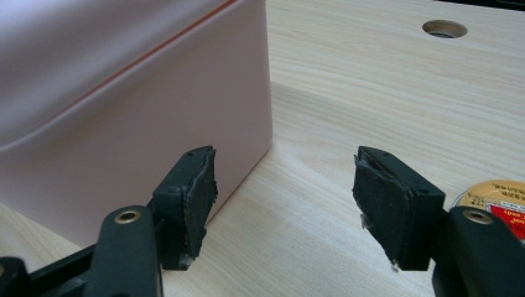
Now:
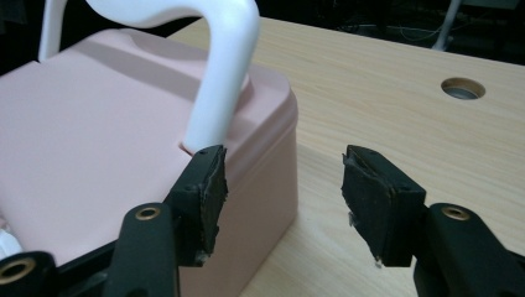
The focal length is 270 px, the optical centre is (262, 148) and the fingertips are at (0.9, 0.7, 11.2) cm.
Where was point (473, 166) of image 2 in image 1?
[459, 95]
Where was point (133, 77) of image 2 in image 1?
out of view
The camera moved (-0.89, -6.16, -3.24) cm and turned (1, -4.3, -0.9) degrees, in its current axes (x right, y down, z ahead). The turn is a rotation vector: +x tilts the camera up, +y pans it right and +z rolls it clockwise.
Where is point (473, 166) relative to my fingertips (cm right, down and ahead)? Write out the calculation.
In image 1: (459, 95)
Lens distortion: small
With the camera's turn undone = (459, 95) rotated by (-1, 4.3, 0.9) degrees = (492, 100)
Disparity in y = 100 - 166 = -66 px
Pixels from centre = 100 - 148 = -48 px
Depth = (focal length * move down - pixels from centre * move ahead) / disparity = (270 * (-6.16) - (-48) * (-3.24)) / (-66) = (-1663.2 - 155.52) / (-66) = -1818.72 / (-66) = 27.6 cm
Right of the camera ≈ 21.9 cm
Down from the camera ≈ 1.9 cm
Offset = (right, down, depth) - fingertips = (21.9, 1.9, 27.6) - (0.9, 0.7, 11.2) = (21.0, 1.2, 16.4) cm
If I closed now, would that point be between the fingertips? no
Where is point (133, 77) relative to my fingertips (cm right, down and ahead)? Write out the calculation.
In image 1: out of view, so can't triangulate
Depth ≈ 20.3 cm
Right of the camera = (x - centre x) * depth / focal length = (133 - 262) * 20.3 / 270 = -9.7 cm
Down from the camera = (y - centre y) * depth / focal length = (77 - 148) * 20.3 / 270 = -5.3 cm
Offset = (right, down, depth) - fingertips = (-9.7, -5.3, 20.3) - (0.9, 0.7, 11.2) = (-10.6, -6.0, 9.1) cm
If I closed now, would that point be between the fingertips? no
